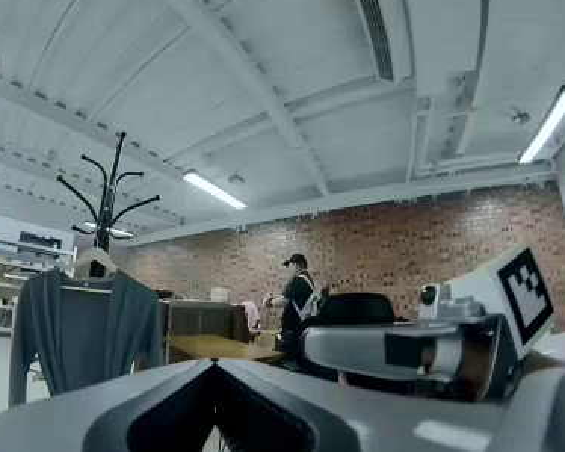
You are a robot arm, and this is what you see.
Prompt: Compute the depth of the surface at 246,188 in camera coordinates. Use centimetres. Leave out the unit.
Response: 369.1

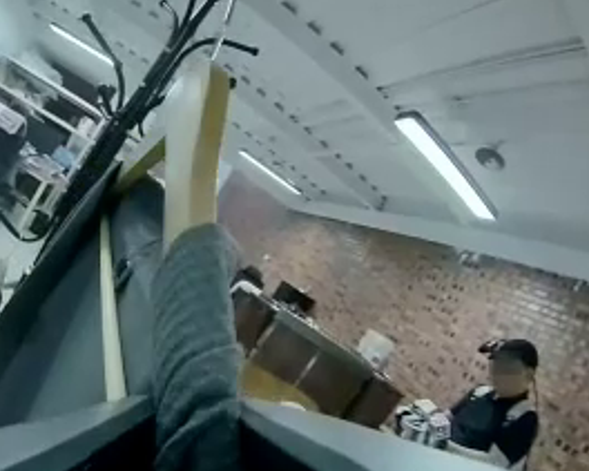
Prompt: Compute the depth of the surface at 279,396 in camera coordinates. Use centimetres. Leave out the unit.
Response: 170.0

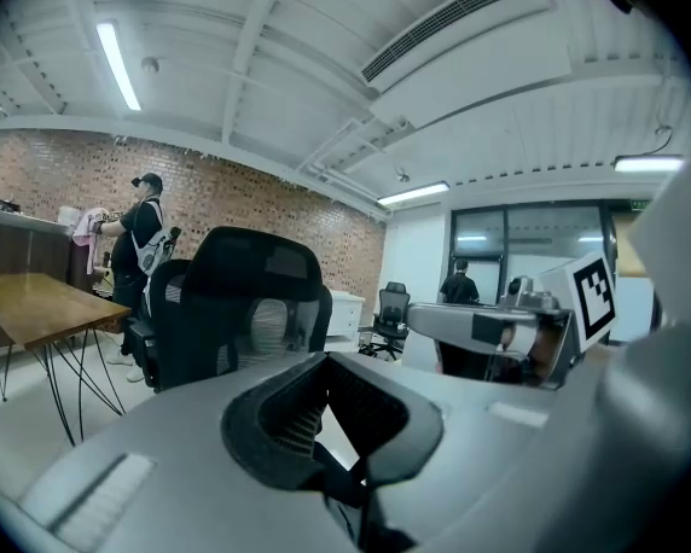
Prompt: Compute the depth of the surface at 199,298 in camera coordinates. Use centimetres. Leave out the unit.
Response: 35.6

